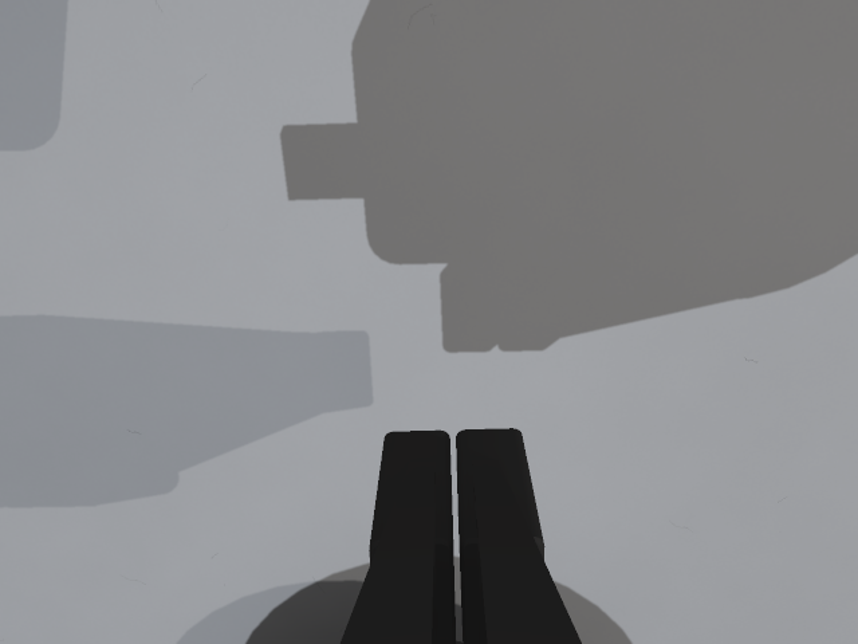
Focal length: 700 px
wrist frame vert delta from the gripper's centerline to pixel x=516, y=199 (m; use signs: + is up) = 0.038
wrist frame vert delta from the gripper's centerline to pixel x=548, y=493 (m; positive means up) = -0.041
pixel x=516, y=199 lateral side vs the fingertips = right
